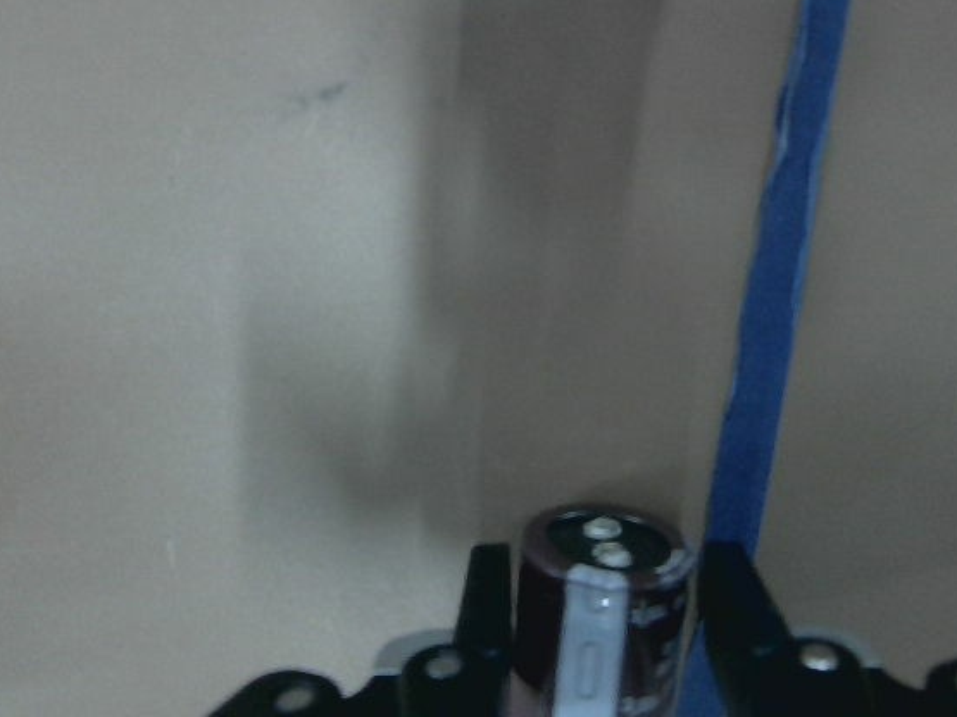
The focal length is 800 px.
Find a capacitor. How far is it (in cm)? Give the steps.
Position in the image: (602, 588)
Endpoints: (518, 608), (685, 617)
Apparent size = √((685 - 518)² + (617 - 608)²) = 167 px
Real size ≈ 2.8 cm
Depth = focal length · real size / apparent size = 800 · 2.8 / 167 = 13.4 cm
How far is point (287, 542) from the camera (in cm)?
15.6
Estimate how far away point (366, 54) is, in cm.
13.9
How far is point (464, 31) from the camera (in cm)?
13.9
